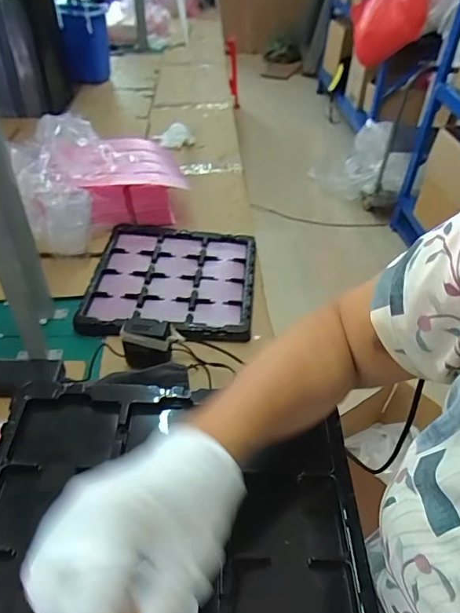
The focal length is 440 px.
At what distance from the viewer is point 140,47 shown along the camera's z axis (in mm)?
2516

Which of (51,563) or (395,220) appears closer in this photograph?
(51,563)

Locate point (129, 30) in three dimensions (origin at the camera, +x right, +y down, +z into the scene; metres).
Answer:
(-0.504, -1.235, 2.600)

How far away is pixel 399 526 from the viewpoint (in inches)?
9.50

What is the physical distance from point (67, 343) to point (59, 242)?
0.870 feet

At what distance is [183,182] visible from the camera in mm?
1179

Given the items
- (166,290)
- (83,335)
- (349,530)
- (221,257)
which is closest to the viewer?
(349,530)

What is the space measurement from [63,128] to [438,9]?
1941 mm

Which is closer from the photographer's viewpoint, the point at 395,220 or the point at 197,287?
the point at 197,287

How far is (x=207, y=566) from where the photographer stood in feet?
0.628

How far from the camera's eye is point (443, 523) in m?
0.217

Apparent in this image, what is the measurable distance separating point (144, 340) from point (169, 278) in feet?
0.828

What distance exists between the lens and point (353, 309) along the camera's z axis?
398mm

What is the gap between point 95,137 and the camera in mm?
1261

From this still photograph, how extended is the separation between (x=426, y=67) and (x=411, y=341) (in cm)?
246.2

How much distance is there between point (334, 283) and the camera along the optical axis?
8.289 feet

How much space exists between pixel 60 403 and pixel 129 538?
301 mm

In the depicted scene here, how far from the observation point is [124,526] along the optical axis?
174 mm

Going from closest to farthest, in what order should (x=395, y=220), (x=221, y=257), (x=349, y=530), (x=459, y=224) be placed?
1. (x=459, y=224)
2. (x=349, y=530)
3. (x=221, y=257)
4. (x=395, y=220)

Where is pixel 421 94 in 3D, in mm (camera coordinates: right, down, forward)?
(928, -944, 2591)

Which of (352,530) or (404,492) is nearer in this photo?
(404,492)

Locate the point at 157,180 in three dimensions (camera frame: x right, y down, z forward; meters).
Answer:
(-0.175, -0.258, 1.151)

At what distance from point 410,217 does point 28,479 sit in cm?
252.5
